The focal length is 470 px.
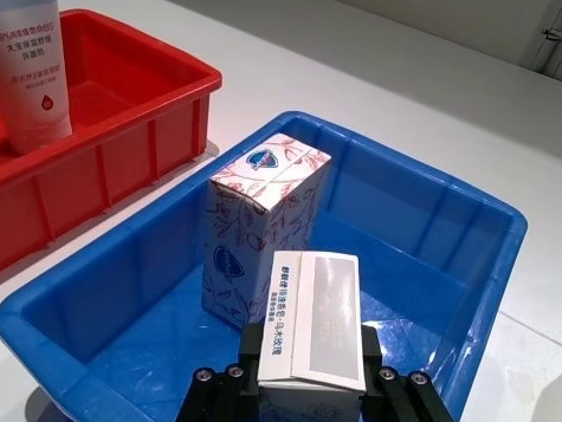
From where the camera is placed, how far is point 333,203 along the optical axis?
0.376 meters

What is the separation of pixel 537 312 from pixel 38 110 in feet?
1.373

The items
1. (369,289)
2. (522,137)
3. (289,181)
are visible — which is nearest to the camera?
(289,181)

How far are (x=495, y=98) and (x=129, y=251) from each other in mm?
493

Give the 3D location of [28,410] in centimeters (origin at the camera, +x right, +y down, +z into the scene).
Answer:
(-13.7, 10.9, 24.8)

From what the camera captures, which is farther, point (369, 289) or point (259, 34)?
point (259, 34)

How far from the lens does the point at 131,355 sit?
0.920ft

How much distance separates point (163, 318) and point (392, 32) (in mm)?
554

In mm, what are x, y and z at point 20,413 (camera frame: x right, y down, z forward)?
(-140, 109, 245)

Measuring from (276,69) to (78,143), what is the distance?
32.0 centimetres

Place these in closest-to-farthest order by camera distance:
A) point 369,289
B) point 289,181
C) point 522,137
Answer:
point 289,181
point 369,289
point 522,137

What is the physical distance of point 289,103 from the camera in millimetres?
524

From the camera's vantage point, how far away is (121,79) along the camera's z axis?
46.1cm

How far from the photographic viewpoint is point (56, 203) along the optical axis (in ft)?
1.053

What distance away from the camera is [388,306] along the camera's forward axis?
33.0 centimetres

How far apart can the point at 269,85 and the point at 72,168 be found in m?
0.285

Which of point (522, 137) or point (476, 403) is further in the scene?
point (522, 137)

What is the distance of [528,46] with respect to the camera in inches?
25.60

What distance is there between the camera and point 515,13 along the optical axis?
636mm

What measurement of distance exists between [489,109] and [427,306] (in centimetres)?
32.2

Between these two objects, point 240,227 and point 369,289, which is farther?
point 369,289

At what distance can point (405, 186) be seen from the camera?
329 millimetres

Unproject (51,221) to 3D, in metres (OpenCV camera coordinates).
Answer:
(-0.161, 0.008, 0.324)
